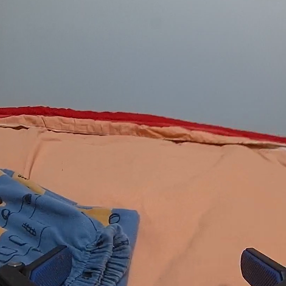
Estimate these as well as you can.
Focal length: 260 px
1. Estimate depth: the gathered elastic waistband @ (x=101, y=261).
0.15 meters.
2. Estimate the distance that separates pixel (x=120, y=101) and the gathered elastic waistband @ (x=101, y=261).
1.26 meters.
3. What distance separates pixel (x=59, y=38) from the camera?
1.25 meters.
4. Tell me how far into the scene pixel (x=115, y=101) sits, measured from the camera.
1.37 meters.
